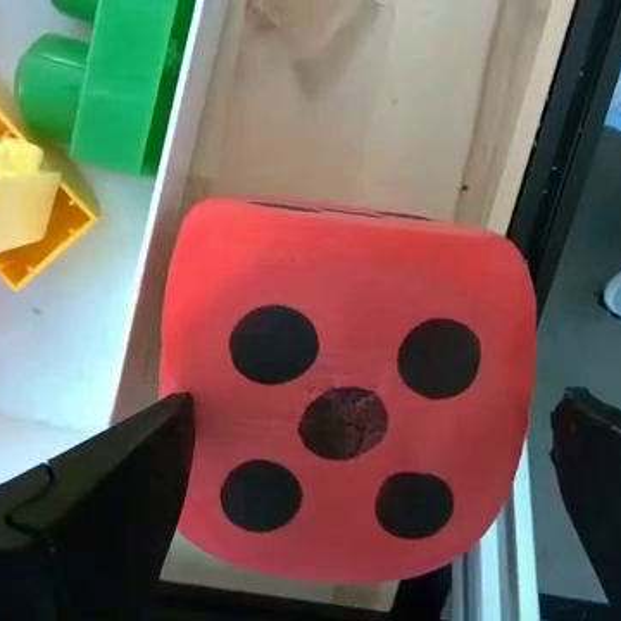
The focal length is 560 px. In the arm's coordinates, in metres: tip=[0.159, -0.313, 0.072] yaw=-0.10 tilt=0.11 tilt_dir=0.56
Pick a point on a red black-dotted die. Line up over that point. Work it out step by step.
Red black-dotted die: at (342, 406)
Going straight down, the gripper lands at: (371, 409)
Gap right in the picture: about -0.006 m
Gap up in the picture: about 0.000 m
Picture right, in the arm's axes = (cos(yaw), sin(yaw)) = (cos(-0.10), sin(-0.10)) = (0.995, -0.100)
Picture up, in the arm's axes = (-sin(yaw), cos(yaw)) = (0.100, 0.995)
Move = gap right * picture right + gap up * picture up = -0.006 * (0.995, -0.100) + 0.000 * (0.100, 0.995) = (-0.006, 0.001) m
New position = tip + move = (0.159, -0.313) + (-0.006, 0.001) = (0.153, -0.312) m
Distance to move = sqrt((-0.006)^2 + 0.001^2) = 0.006 m
Lined up to begin with (within 0.02 m)? 0.006 < 0.02, so yes
